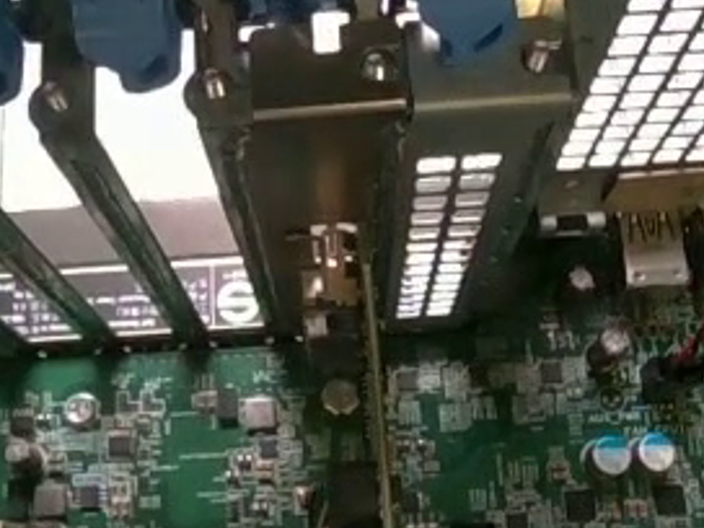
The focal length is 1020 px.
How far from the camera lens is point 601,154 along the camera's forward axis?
0.20 metres

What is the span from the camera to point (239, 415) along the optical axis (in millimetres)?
225

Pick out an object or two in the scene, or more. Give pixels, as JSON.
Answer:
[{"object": "gpu", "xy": [371, 428]}]

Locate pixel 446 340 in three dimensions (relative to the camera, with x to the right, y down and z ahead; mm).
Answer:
(21, 17, 231)

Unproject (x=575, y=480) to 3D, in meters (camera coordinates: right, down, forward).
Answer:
(0.048, 0.046, 0.221)

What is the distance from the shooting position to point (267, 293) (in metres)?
0.20

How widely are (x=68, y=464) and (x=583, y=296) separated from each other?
0.12 m

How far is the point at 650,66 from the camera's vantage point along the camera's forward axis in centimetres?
16.6

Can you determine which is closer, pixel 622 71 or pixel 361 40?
pixel 361 40

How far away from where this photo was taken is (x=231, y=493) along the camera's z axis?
0.22 metres

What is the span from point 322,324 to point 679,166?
7.9 cm

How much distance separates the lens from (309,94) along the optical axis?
0.419ft

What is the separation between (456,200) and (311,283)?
0.04 metres

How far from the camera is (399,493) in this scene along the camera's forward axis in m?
0.22

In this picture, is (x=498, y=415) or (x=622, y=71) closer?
(x=622, y=71)

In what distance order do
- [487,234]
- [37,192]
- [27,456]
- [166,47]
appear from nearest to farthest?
[166,47] < [487,234] < [27,456] < [37,192]

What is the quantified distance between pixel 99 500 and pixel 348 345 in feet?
0.21

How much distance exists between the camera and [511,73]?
0.425 ft
